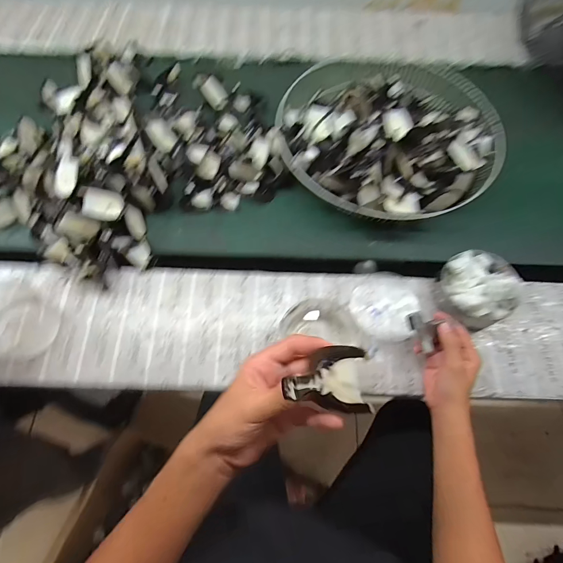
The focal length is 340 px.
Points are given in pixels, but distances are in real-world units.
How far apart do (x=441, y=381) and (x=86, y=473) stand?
127.5 centimetres

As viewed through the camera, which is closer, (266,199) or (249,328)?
(249,328)

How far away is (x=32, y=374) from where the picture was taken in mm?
536

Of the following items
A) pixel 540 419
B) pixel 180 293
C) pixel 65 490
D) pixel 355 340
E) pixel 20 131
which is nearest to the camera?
pixel 355 340

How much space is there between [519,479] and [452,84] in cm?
164.4

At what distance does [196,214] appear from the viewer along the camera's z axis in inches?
26.86

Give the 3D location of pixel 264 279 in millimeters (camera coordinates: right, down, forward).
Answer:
(-30, -4, 603)

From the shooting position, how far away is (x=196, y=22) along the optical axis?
2.994 ft

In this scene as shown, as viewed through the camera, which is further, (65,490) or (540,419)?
(540,419)

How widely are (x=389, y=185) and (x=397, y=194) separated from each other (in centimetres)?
2.2

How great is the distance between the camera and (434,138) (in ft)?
2.083

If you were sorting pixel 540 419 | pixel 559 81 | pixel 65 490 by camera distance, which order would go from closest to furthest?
pixel 65 490, pixel 559 81, pixel 540 419

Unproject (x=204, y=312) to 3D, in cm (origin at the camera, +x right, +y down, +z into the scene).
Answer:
(-13.0, 5.3, 57.4)

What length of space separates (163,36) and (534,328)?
1.067 m

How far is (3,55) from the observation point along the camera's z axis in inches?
33.95

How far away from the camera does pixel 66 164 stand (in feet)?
2.032

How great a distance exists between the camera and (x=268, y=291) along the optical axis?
592mm

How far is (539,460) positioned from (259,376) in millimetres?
1704

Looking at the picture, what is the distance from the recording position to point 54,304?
571mm

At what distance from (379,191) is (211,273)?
0.330 meters

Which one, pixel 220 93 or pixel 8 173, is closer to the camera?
pixel 8 173

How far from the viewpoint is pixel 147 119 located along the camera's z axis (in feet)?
2.201

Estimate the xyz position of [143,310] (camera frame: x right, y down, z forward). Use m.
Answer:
(-0.232, 0.049, 0.575)
